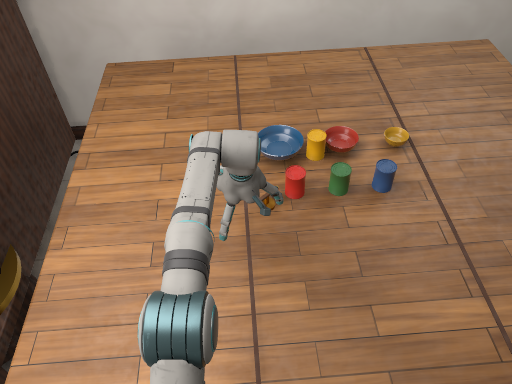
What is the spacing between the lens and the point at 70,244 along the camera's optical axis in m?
1.356

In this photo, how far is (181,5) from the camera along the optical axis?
7.975ft

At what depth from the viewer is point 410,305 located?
117.9 centimetres

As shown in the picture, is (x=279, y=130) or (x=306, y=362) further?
(x=279, y=130)

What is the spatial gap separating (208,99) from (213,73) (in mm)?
207

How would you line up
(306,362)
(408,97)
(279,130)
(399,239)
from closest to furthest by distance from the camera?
(306,362), (399,239), (279,130), (408,97)

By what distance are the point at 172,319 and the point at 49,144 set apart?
219.2cm

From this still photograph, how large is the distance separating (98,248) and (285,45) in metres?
1.820

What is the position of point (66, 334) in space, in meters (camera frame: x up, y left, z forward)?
(-0.379, 0.504, 1.151)

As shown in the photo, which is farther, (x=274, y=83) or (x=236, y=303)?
(x=274, y=83)

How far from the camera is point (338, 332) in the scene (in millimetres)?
1132

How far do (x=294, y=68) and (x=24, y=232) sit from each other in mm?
1517

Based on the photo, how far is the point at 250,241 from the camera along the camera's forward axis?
52.86 inches

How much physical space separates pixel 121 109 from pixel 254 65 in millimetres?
651

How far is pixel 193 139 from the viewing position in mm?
903

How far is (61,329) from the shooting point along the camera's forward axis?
1.161m

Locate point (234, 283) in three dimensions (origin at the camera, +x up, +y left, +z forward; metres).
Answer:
(-0.263, 0.062, 1.242)

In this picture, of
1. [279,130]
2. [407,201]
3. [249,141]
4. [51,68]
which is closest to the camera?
[249,141]

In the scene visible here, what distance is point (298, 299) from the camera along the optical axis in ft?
3.941

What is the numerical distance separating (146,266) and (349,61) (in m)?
1.367

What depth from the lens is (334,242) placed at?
52.37 inches

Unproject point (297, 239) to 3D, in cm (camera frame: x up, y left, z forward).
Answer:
(-14.7, -12.9, 134.2)

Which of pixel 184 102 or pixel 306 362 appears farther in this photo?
pixel 184 102
